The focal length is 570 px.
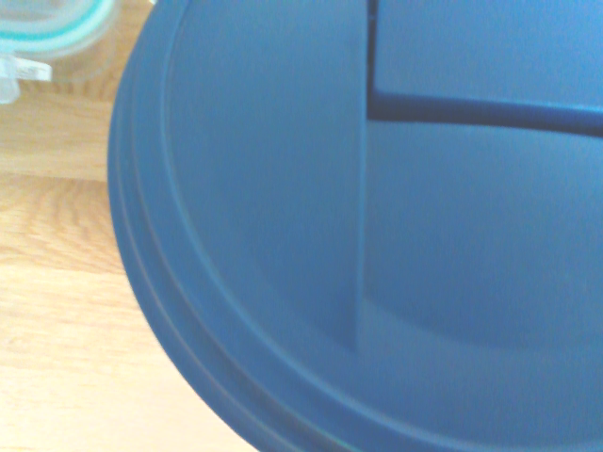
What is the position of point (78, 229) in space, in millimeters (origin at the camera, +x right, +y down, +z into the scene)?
(-120, 5, 308)

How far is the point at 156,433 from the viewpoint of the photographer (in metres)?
0.284

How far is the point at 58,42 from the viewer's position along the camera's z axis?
0.276 meters

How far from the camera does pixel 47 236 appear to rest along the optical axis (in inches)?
12.05

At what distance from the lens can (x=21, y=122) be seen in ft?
1.056

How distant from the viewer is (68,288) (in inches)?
11.80

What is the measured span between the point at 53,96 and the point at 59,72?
0.048 ft

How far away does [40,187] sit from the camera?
0.313 m

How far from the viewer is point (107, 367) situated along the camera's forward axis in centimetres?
29.0

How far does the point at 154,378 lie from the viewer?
0.291m

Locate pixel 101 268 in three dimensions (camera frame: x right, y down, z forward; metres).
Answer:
(-0.106, 0.025, 0.303)

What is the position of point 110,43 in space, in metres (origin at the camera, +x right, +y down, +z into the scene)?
(-0.113, -0.104, 0.338)

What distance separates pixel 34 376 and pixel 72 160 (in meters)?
0.115

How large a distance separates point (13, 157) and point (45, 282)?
73 mm

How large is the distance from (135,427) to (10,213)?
0.430 feet

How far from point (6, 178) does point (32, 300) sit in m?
0.070

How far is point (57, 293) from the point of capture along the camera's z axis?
0.980 ft
